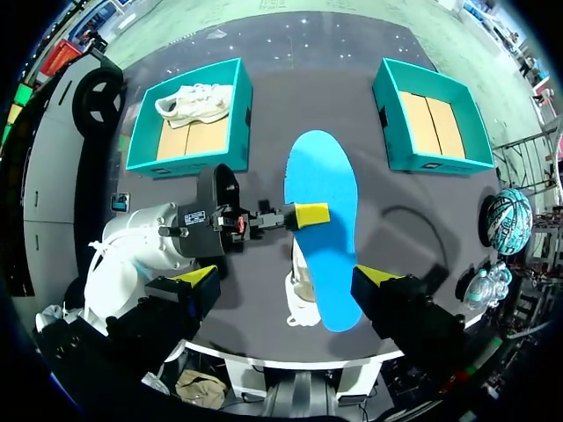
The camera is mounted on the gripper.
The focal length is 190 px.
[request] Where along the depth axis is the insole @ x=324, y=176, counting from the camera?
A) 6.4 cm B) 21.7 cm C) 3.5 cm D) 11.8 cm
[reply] B
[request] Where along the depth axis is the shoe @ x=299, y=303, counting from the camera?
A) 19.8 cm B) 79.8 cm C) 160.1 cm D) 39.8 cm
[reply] D
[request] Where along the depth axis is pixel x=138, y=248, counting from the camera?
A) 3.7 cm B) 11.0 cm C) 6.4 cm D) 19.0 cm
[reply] D
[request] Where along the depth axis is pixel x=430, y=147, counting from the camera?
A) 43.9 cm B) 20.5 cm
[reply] A
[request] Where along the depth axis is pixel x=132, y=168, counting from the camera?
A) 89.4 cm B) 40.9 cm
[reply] B
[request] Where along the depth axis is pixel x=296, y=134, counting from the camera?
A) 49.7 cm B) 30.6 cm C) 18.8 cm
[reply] A
